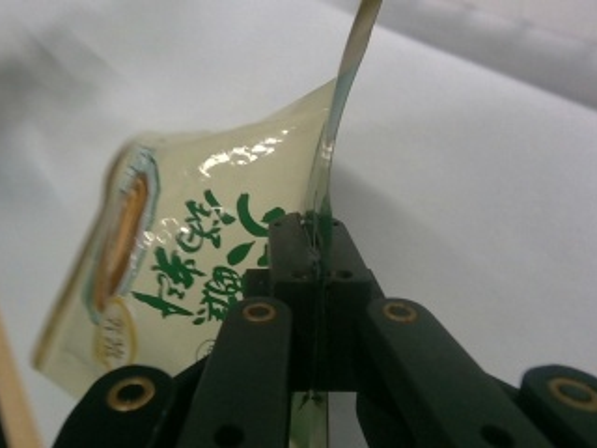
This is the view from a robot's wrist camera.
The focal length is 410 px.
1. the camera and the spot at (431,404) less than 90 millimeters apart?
Yes.
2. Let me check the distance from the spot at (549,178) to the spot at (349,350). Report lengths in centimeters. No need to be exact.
Roughly 10 centimeters.
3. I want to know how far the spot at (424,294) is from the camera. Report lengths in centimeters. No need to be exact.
Roughly 14 centimeters.
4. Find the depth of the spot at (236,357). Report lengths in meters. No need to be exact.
Roughly 0.06 meters.
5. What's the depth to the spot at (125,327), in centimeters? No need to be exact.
Roughly 16 centimeters.
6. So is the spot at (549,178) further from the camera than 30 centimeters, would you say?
No.
